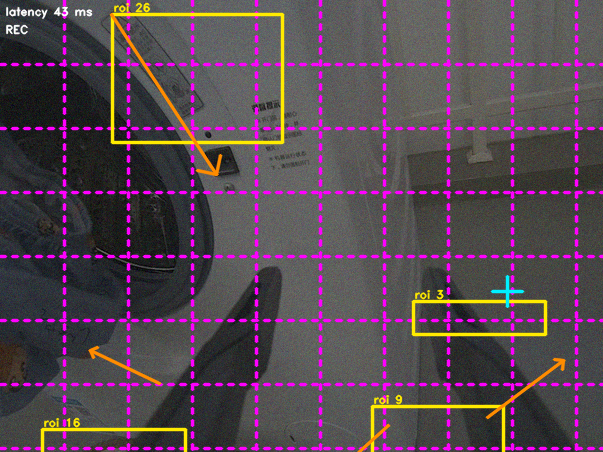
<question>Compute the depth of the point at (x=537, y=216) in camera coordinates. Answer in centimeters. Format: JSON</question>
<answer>{"result_cm": 76.1}</answer>
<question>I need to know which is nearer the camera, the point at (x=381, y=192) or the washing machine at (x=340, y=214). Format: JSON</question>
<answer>{"result": "washing machine at (x=340, y=214)"}</answer>
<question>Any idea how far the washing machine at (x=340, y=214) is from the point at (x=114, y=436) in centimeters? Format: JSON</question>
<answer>{"result_cm": 62.9}</answer>
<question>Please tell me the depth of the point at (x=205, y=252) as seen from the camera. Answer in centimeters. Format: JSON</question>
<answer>{"result_cm": 33.1}</answer>
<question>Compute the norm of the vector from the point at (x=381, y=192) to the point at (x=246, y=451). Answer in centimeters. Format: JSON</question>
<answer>{"result_cm": 42.9}</answer>
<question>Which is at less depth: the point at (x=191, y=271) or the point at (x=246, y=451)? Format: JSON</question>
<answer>{"result": "point at (x=191, y=271)"}</answer>
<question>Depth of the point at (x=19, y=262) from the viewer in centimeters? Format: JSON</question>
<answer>{"result_cm": 29.7}</answer>
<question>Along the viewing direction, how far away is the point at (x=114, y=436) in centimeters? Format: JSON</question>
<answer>{"result_cm": 62.6}</answer>
